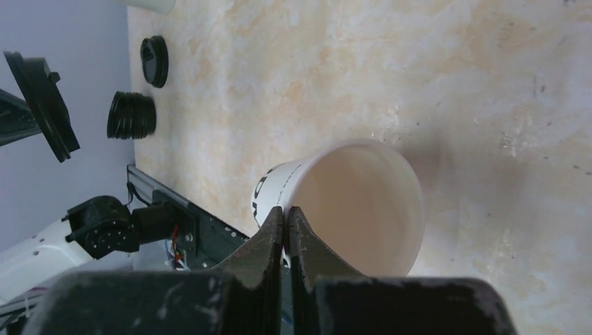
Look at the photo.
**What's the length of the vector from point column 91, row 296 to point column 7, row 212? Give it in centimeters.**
83.6 cm

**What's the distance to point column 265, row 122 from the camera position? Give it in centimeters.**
33.1 cm

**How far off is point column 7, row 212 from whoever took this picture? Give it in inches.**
24.6 in

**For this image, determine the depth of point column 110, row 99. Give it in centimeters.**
71.1 cm

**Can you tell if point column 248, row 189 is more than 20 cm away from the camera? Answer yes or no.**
yes

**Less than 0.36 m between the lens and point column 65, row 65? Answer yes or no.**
no

